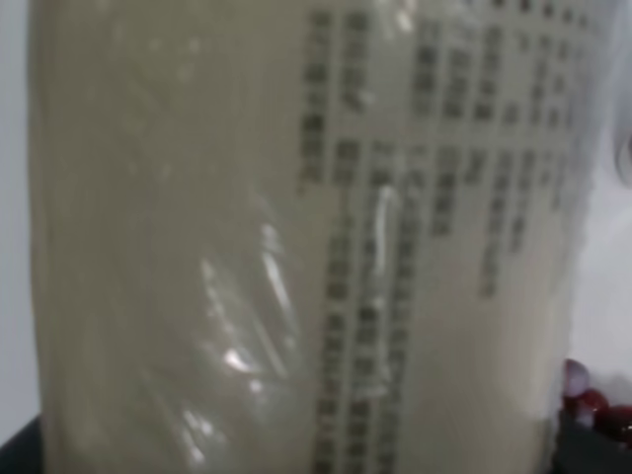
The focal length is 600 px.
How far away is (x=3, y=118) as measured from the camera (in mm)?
344

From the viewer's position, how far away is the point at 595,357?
1.141 feet

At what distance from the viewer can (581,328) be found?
35.3 cm

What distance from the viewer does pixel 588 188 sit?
362mm

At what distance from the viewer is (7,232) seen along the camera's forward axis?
0.322m

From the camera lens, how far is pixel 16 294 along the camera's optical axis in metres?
0.312

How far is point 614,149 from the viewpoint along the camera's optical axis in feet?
1.220

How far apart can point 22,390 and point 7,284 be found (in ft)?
0.179

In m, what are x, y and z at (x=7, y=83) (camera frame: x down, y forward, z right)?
(-0.095, 0.351, -0.180)

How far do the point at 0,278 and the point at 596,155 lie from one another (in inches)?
13.83

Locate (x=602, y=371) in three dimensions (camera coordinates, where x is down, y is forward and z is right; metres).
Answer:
(0.069, 0.345, 0.159)

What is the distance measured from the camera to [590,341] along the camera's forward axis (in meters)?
0.351

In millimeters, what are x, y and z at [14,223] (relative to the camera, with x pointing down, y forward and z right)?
(-14, 324, -163)

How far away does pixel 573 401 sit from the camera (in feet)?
0.993
